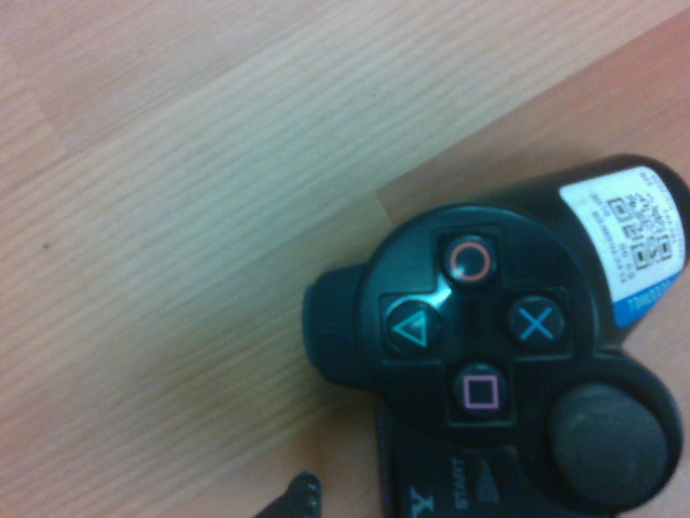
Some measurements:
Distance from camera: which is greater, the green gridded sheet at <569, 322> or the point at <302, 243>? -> not in this picture
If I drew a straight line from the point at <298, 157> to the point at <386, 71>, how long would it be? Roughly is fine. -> 3 cm
